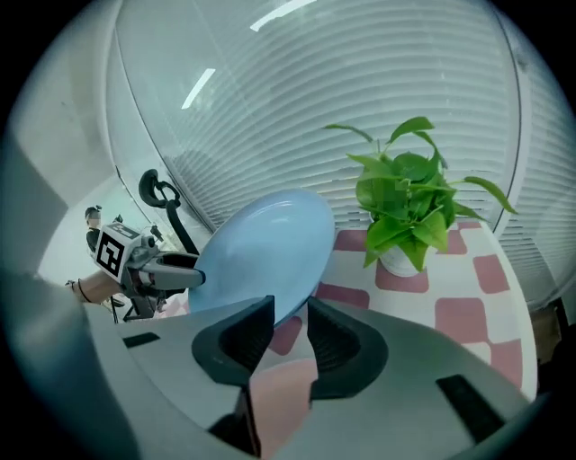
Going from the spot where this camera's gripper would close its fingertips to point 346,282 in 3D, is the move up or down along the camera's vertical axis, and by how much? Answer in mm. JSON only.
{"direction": "down", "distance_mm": 36}

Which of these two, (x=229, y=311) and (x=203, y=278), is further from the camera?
(x=203, y=278)

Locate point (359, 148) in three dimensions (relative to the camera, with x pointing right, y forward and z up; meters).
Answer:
(0.134, 0.222, 0.157)

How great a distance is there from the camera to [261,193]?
40.6 centimetres

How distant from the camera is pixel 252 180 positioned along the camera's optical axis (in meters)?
0.385

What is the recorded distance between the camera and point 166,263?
0.195 metres

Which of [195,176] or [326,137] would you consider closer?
[326,137]

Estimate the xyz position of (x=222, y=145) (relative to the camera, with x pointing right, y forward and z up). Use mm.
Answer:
(-198, 340, 249)

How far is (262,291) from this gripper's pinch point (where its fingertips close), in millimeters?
71

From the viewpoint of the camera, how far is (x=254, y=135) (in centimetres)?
28.7

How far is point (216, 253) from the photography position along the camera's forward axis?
23.4cm

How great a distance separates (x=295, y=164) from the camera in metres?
0.302

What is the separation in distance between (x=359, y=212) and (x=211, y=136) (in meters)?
0.477

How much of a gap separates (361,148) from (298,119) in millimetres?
138

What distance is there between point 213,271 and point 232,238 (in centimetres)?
7.1

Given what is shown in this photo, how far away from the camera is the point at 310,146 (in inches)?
10.26

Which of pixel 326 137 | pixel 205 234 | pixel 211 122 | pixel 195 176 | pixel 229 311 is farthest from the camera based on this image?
pixel 205 234

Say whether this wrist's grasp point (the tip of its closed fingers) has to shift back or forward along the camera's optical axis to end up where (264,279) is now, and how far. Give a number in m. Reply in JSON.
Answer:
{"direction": "forward", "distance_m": 0.070}

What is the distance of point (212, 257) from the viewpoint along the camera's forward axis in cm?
22.8

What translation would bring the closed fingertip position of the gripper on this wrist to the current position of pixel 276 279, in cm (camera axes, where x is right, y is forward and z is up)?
(-1.0, 5.9, -1.0)

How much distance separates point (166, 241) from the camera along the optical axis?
1120 mm

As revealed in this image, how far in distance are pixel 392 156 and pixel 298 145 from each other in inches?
7.61

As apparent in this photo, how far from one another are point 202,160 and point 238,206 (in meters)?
0.223

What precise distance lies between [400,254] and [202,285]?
287mm

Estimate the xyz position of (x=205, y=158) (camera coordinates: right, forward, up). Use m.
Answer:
(-0.295, 0.400, 0.251)

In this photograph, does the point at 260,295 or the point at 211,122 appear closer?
the point at 260,295

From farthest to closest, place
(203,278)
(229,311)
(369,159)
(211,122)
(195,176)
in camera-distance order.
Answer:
1. (195,176)
2. (211,122)
3. (203,278)
4. (369,159)
5. (229,311)
